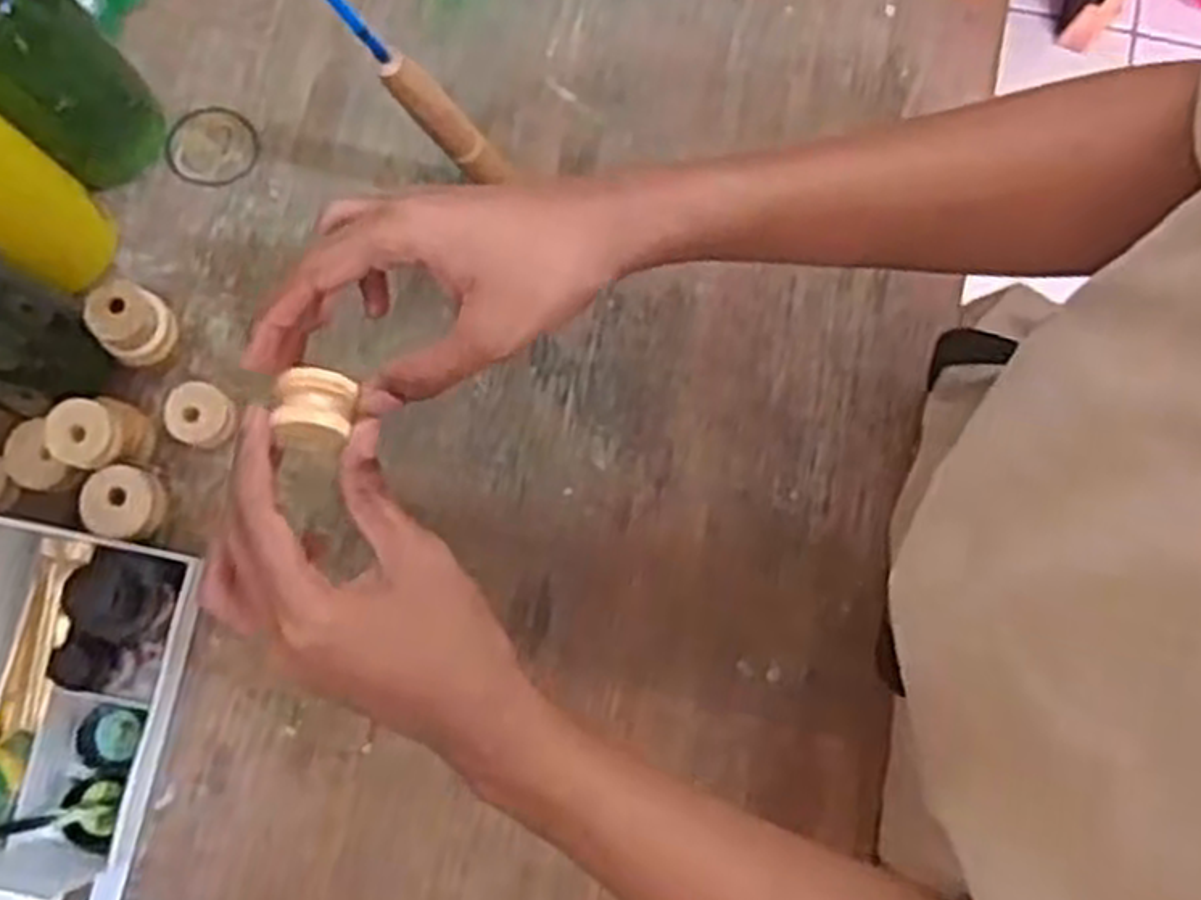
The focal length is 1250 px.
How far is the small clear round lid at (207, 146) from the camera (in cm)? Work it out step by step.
Opposite edges: (164, 147), (261, 146)
Real size ≈ 5.2 cm
Apparent size = √((261 - 164)² + (147 - 146)²) = 97 px
Depth = focal length · real size / apparent size = 1250 · 5.2 / 97 = 67.0 cm
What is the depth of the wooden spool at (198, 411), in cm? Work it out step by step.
Opposite edges: (161, 415), (236, 415)
Real size ≈ 3.8 cm
Apparent size = 236 - 161 = 75 px
Depth = focal length · real size / apparent size = 1250 · 3.8 / 75 = 63.3 cm
